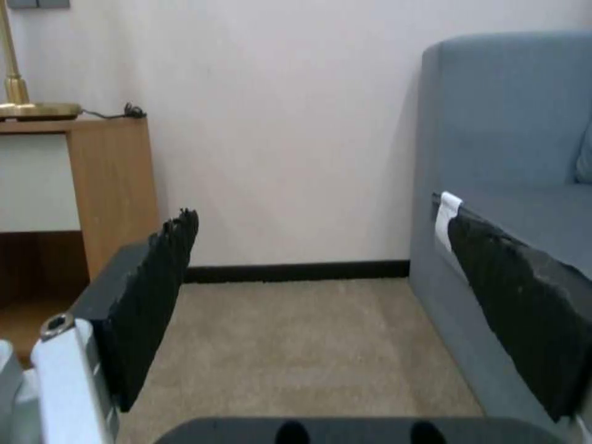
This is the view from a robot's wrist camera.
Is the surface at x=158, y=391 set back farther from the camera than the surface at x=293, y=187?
No
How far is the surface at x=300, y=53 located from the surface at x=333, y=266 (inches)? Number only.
21
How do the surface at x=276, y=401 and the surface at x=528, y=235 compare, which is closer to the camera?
surface at x=528, y=235
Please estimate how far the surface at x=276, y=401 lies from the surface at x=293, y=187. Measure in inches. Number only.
20
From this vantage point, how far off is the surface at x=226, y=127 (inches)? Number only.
38
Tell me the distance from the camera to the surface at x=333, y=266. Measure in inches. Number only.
41
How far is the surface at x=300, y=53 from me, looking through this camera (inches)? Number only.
36
